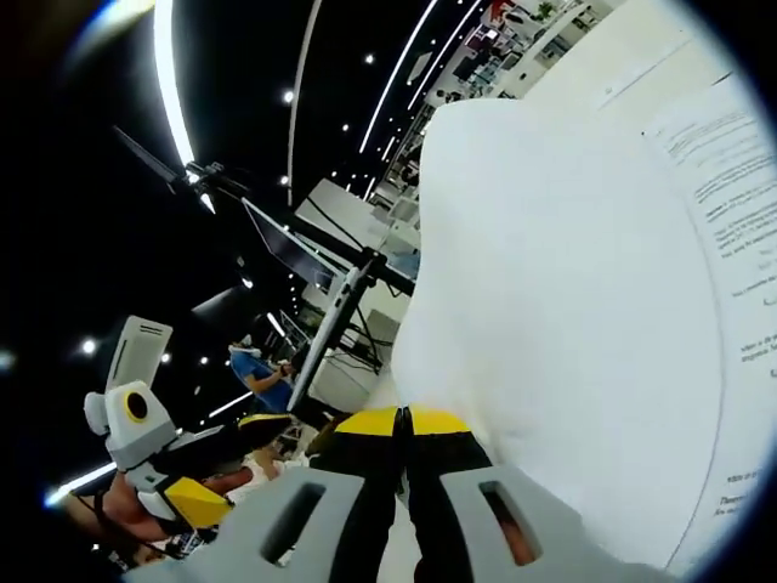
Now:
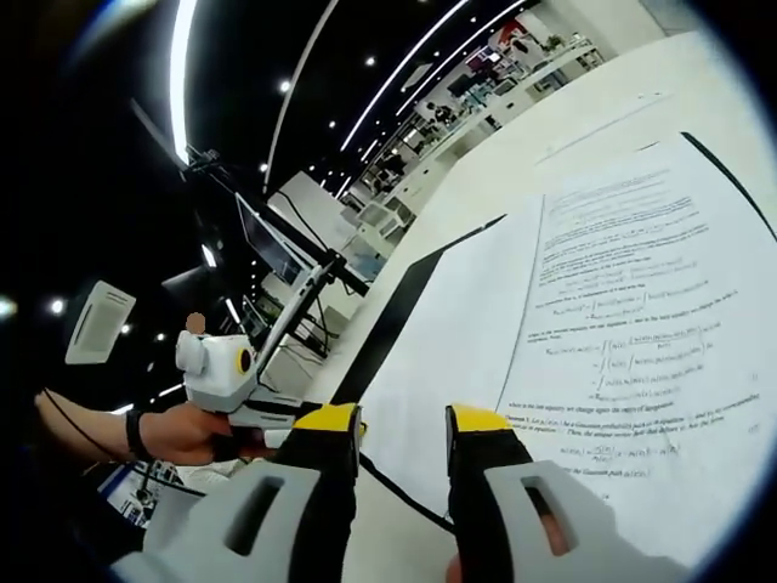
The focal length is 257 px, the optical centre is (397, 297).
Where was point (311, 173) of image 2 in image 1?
[334, 178]
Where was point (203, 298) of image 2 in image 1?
[239, 318]
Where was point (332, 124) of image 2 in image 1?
[345, 127]
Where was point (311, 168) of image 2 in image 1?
[333, 174]
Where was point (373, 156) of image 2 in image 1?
[393, 153]
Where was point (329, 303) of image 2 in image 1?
[374, 307]
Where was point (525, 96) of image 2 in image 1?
[534, 64]
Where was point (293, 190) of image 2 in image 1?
[318, 197]
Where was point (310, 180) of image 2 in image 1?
[334, 186]
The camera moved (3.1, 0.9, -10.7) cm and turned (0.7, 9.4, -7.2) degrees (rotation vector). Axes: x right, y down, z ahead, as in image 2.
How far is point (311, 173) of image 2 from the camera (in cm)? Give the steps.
In image 1: (334, 178)
Lens distortion: too large to triangulate
Estimated depth ≈ 480.8 cm
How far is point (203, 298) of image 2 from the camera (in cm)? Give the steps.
In image 1: (239, 318)
Lens distortion: too large to triangulate
Estimated depth ≈ 133.6 cm
